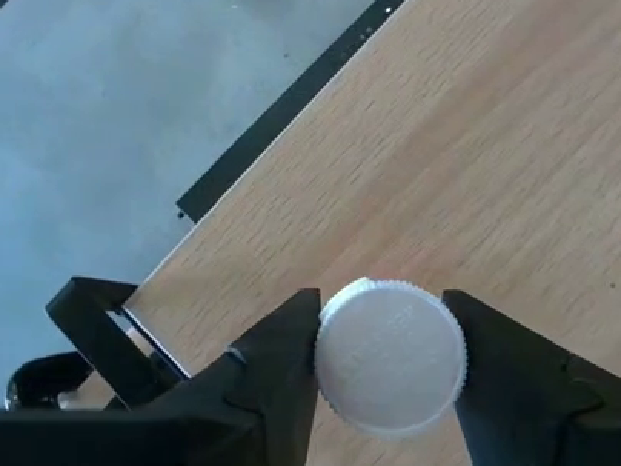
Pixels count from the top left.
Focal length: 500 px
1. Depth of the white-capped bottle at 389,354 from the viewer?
Close to 0.084 meters.
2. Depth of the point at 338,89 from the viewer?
Close to 0.159 meters.
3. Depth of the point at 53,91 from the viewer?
Close to 1.335 meters.
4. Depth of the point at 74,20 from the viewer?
Close to 1.352 meters.
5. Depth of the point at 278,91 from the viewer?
Close to 1.221 meters.
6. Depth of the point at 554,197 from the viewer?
Close to 0.141 meters.
